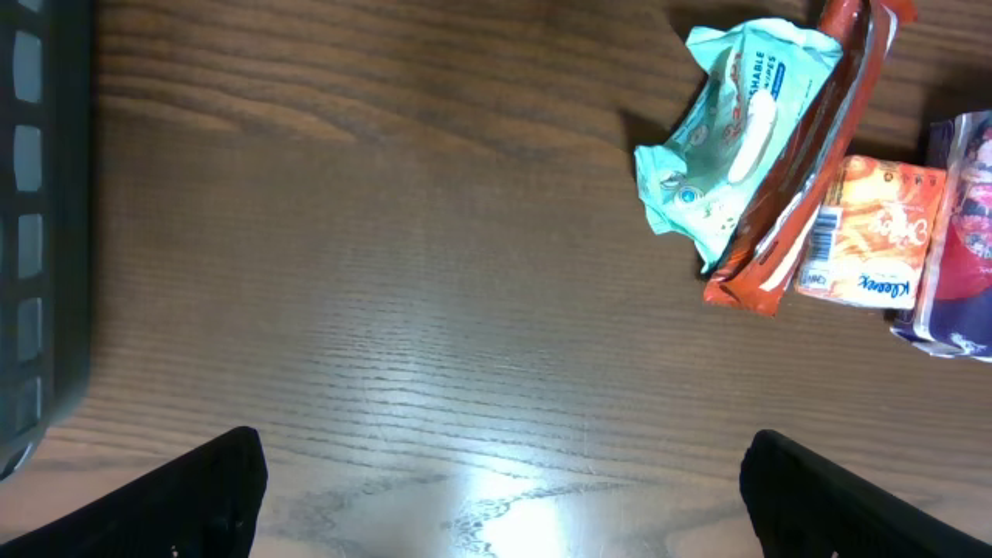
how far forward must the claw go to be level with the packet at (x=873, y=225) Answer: approximately 167 millimetres
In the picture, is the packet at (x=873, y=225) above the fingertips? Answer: yes
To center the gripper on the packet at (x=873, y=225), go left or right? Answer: right
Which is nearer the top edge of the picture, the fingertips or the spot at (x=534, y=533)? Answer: the fingertips
